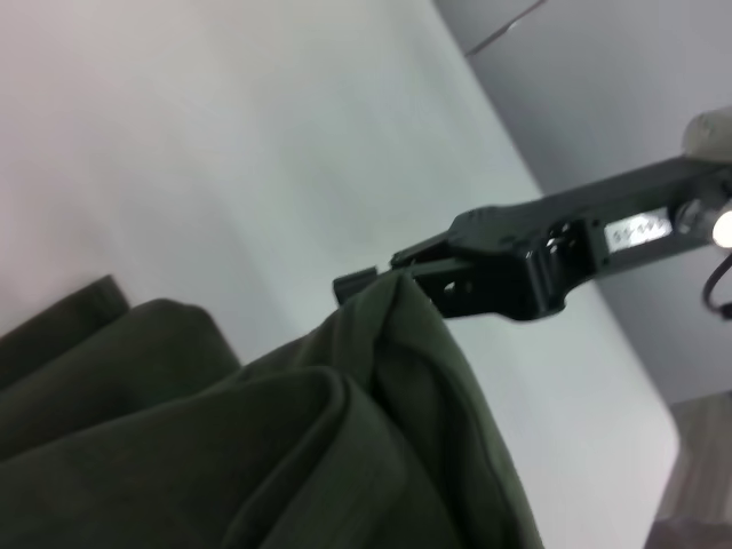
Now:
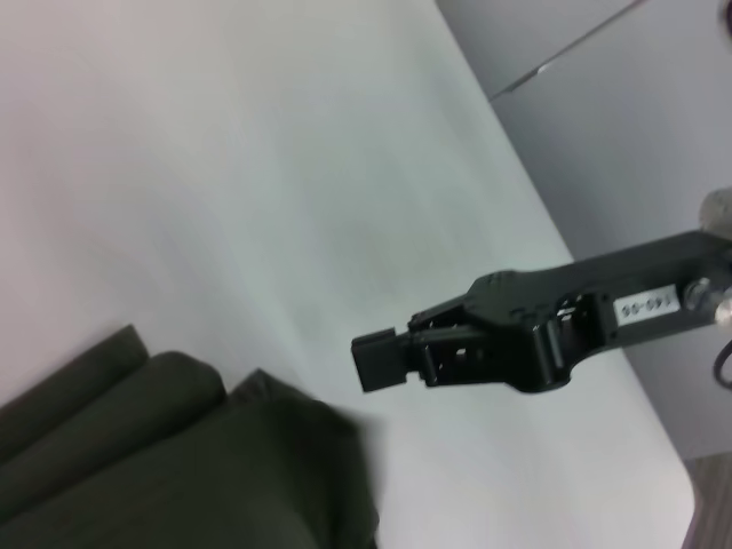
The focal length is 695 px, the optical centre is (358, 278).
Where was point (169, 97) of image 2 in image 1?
[143, 38]
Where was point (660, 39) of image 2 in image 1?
out of view
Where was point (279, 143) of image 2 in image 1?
[258, 86]
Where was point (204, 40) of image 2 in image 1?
out of view
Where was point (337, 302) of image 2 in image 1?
[321, 246]
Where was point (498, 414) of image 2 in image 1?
[484, 357]
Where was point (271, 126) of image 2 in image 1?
[249, 69]
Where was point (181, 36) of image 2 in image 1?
out of view
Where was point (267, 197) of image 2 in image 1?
[246, 140]
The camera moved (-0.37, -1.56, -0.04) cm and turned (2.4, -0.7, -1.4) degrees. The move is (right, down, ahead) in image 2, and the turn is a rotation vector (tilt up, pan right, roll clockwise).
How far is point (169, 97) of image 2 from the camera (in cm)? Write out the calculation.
In image 1: (143, 38)
Lens distortion: small
With the camera's turn undone = (143, 38) rotated by (-2.4, 0.7, 1.4) degrees = (161, 66)
Parallax in y = 66 − 97 = -31 px
Pixels from centre = 66 − 278 = -212 px
Depth = (focal length × move down − pixels from centre × move ahead) / parallax = (695 × (-1.56) − (-212) × (-0.04)) / (-31) = (-1084.2 − 8.48) / (-31) = -1092.68 / (-31) = 35.2 cm
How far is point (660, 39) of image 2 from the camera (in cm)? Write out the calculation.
In image 1: out of view, so can't triangulate
Depth by eye ≈ 52.9 cm
